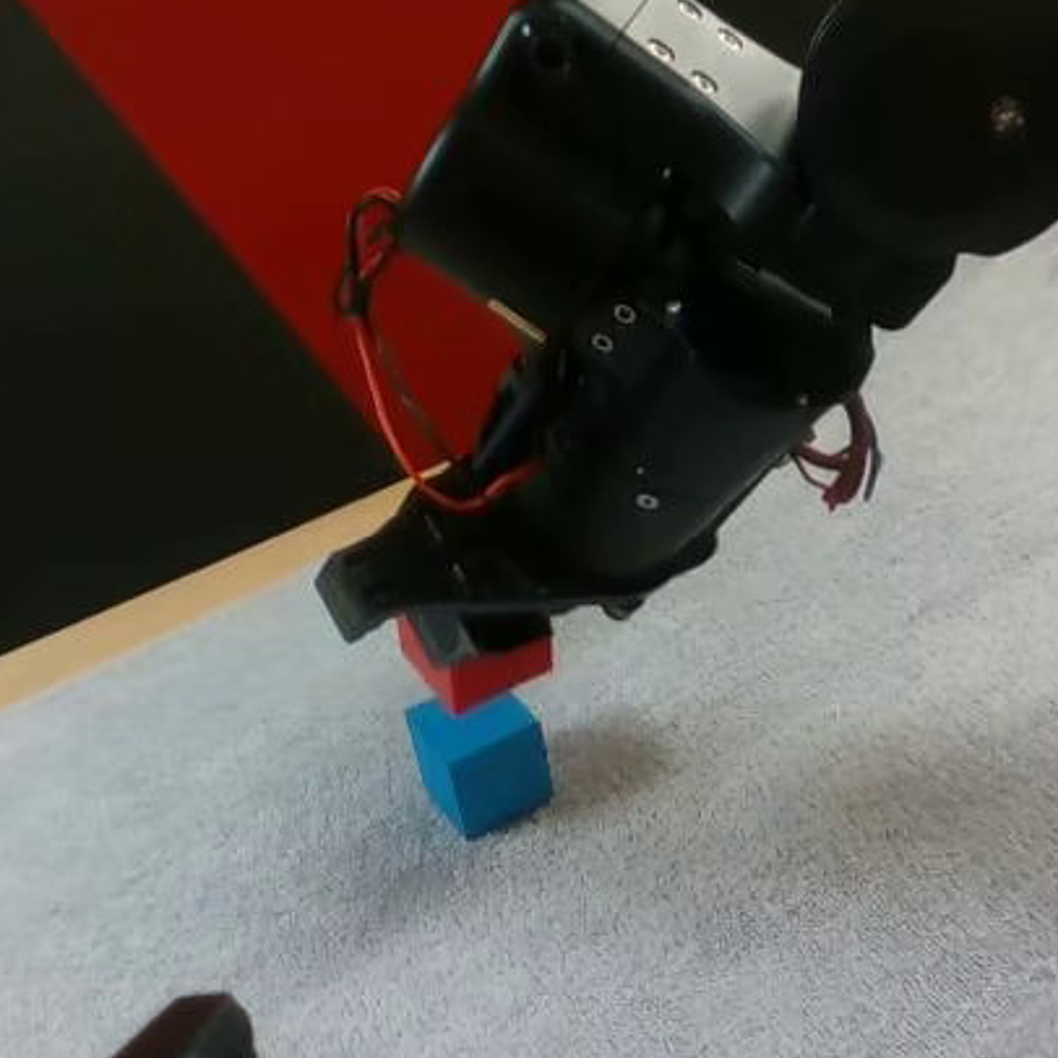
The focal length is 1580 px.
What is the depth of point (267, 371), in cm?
110.2
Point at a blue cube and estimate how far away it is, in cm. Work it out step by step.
Position in the image: (483, 759)
Edge pixels: (422, 778), (543, 743)
Size in pixels = sqrt((543 - 422)^2 + (778 - 743)^2) = 126 px
Physical size: about 5.0 cm
Depth = focal length * physical size / size in pixels = 1580 * 5.0 / 126 = 62.7 cm
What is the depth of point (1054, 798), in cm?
58.7
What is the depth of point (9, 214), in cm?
96.5
